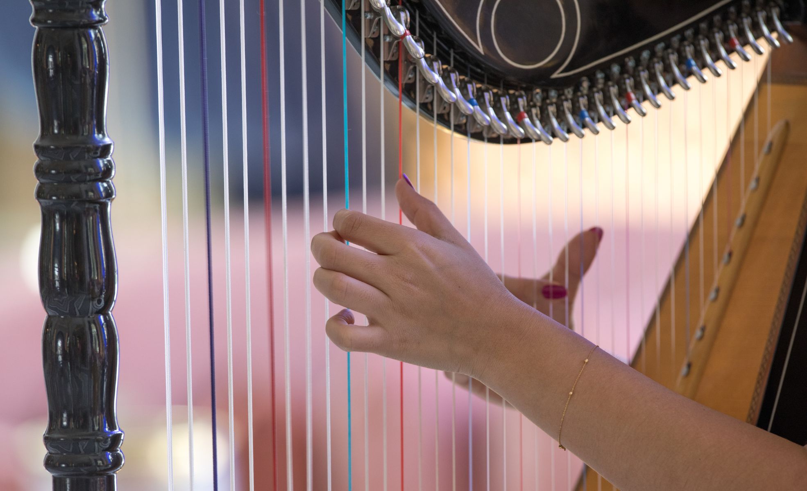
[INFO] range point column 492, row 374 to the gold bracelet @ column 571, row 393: 49 millimetres
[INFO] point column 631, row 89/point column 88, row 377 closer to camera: point column 88, row 377
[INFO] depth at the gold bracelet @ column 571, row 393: 724 millimetres
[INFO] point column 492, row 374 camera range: 738 millimetres
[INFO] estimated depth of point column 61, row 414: 650 millimetres
